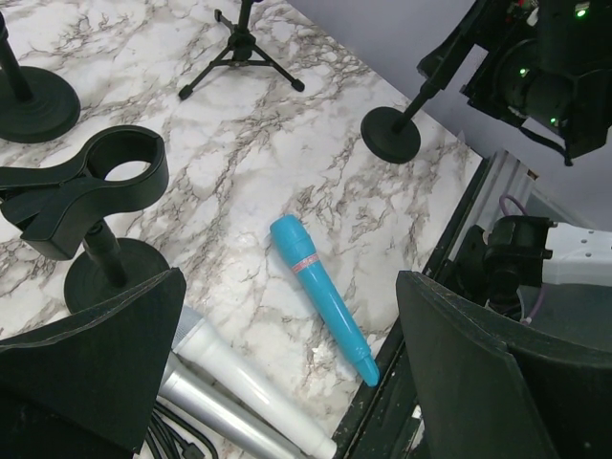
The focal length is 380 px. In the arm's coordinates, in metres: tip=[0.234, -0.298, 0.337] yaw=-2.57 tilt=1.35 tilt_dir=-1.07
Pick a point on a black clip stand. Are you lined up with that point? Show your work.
Black clip stand: pixel (60, 205)
Going straight down, the gripper lands at: (217, 367)
Error right in the image ≈ -0.116 m
Error up in the image ≈ 0.059 m
Image right, in the arm's axes = (cos(yaw), sin(yaw)) = (cos(-2.57), sin(-2.57)) = (-0.841, -0.541)
Image up, in the arm's axes = (-sin(yaw), cos(yaw)) = (0.541, -0.841)
Move = error right × image right + error up × image up = -0.116 × (-0.841, -0.541) + 0.059 × (0.541, -0.841) = (0.129, 0.013) m
Goal = tip + move = (0.234, -0.298) + (0.129, 0.013) = (0.363, -0.285) m
Length of the move = √(0.129² + 0.013²) = 0.130 m
Lined up (within 0.02 m)? 0.130 ≥ 0.02, so no
